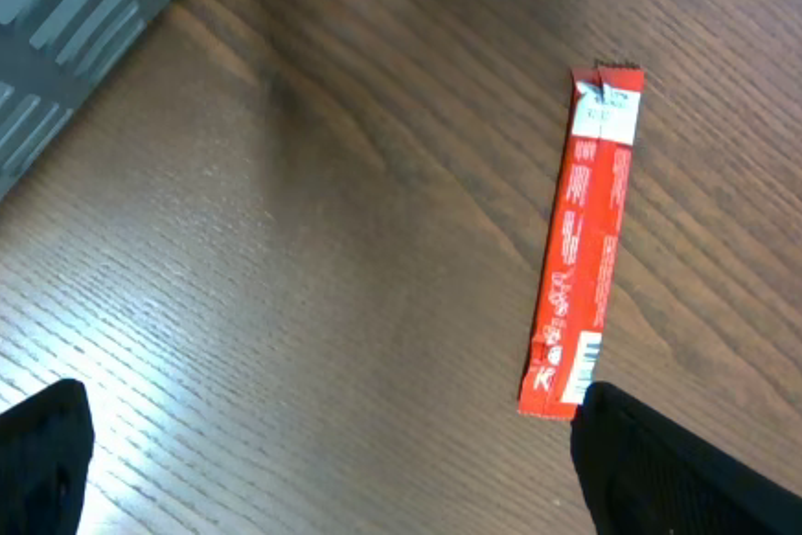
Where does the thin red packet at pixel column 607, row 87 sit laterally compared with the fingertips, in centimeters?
Looks like 12.4cm to the right.
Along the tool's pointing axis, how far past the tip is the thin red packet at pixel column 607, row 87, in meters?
0.188m ahead.
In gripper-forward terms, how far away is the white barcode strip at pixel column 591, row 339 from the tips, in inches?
5.4in more.
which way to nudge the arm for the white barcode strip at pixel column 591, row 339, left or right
Right, judging by the image.
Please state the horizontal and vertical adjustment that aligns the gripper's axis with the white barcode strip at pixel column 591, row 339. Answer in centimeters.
Move 11.5cm to the right and 9.4cm down.
